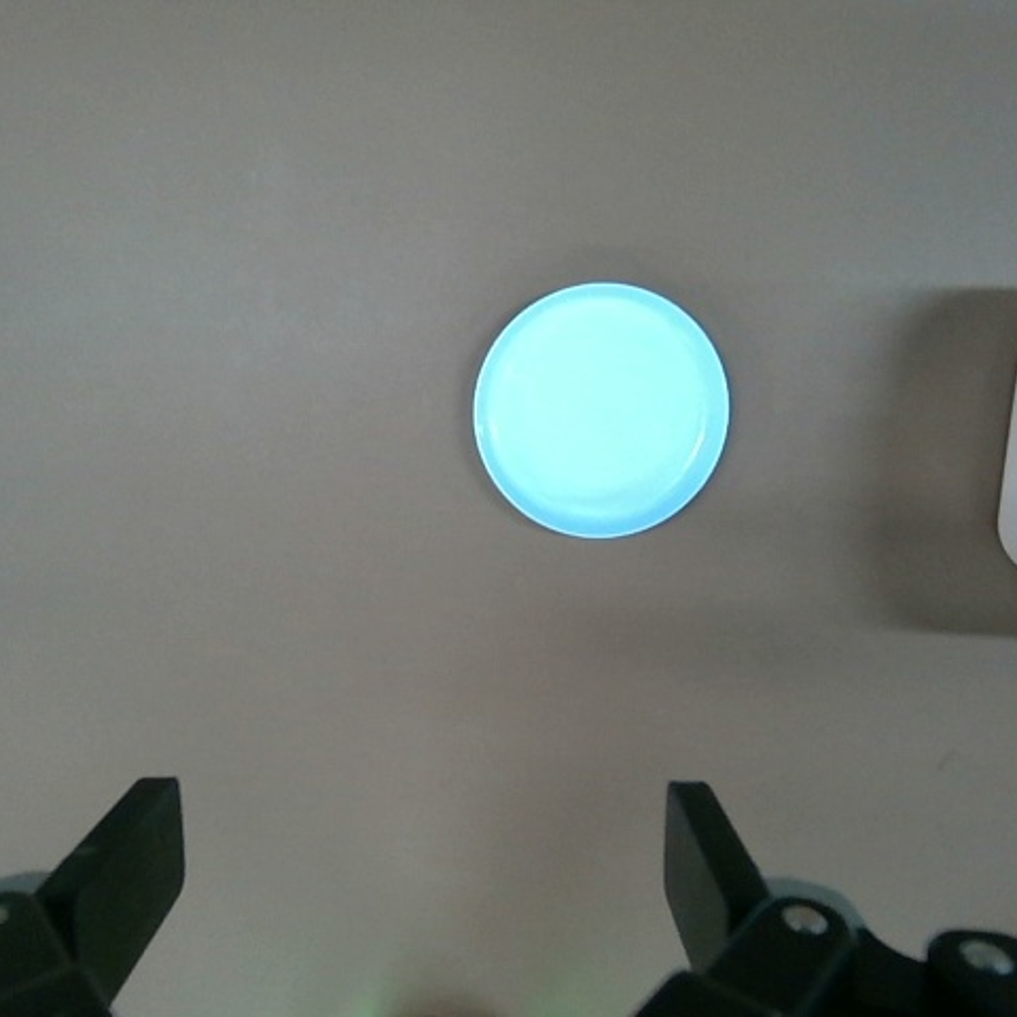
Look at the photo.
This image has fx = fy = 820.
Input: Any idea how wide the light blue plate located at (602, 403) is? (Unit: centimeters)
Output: 18 cm
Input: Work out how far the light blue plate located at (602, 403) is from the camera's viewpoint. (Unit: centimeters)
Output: 61 cm
